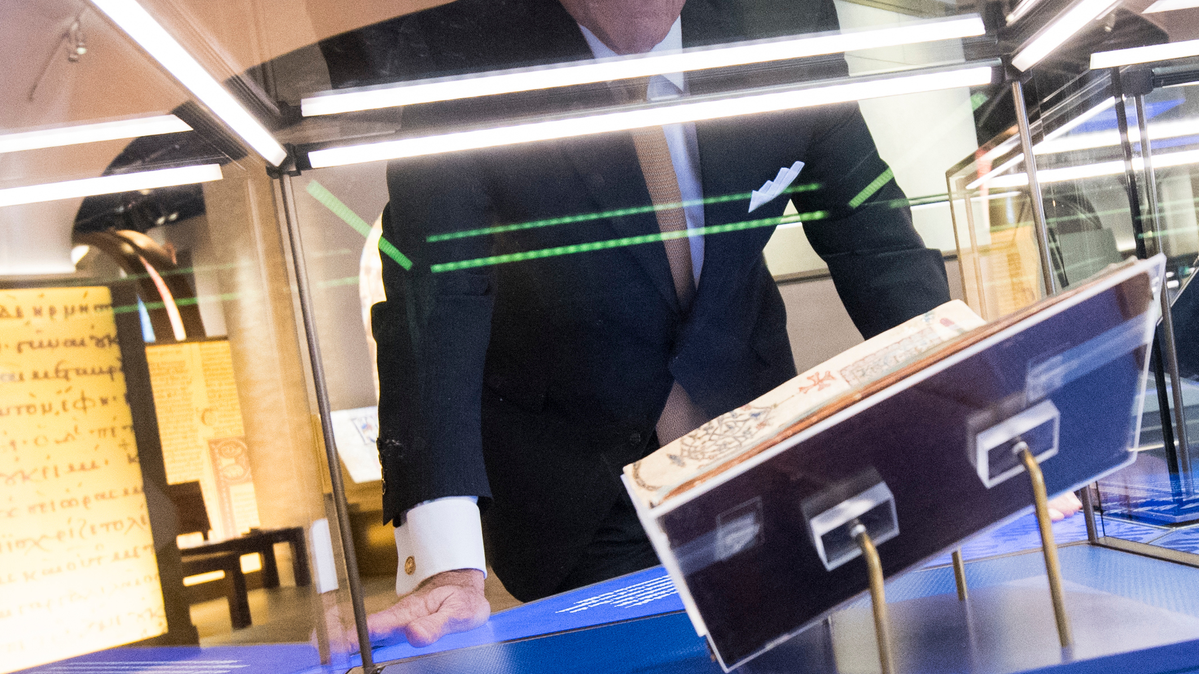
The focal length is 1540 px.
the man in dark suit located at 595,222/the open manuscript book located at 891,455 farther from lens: man in dark suit
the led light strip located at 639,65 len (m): 0.7
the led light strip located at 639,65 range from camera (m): 1.5
